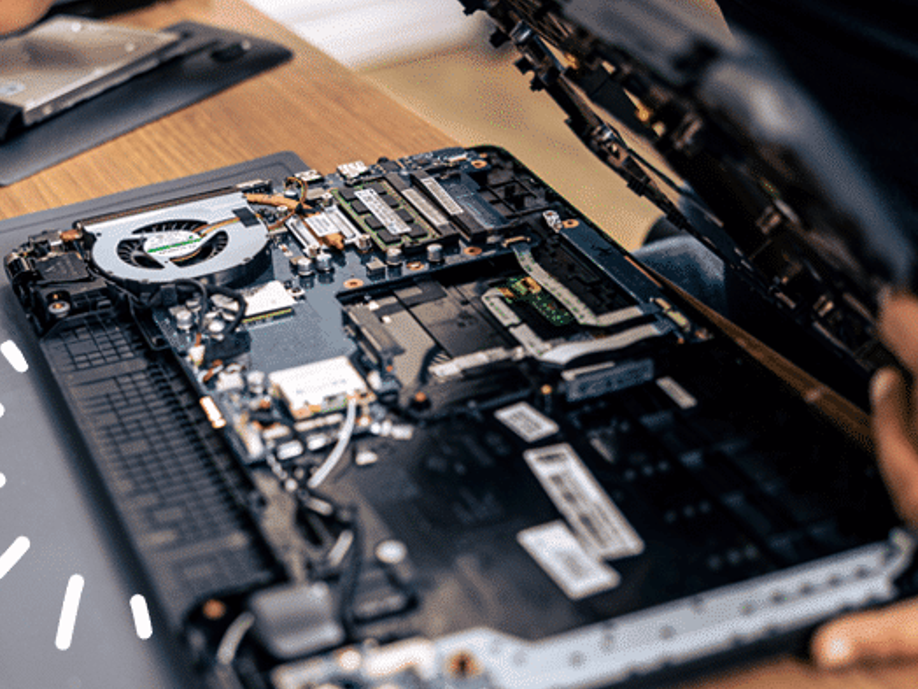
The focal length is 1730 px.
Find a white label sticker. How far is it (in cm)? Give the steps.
Position in the image: (584, 502)
Opposite edges: (538, 449), (628, 556)
Size in the image = sqrt((628 - 538)**2 + (556 - 449)**2) = 140 px
Actual size ~ 4.4 cm
Depth = focal length * actual size / size in the image = 1730 * 4.4 / 140 = 54.4 cm
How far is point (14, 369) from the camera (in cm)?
65.3
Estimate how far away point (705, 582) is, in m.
0.515
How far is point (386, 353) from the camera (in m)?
0.613
